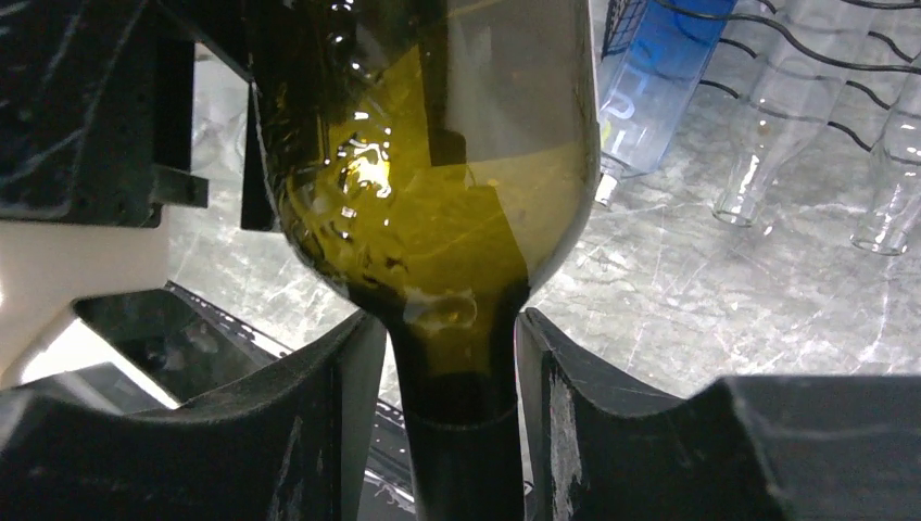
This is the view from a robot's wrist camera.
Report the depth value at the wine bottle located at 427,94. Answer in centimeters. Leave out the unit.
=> 8.9
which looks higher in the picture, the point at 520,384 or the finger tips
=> the finger tips
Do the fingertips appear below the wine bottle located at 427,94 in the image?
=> yes
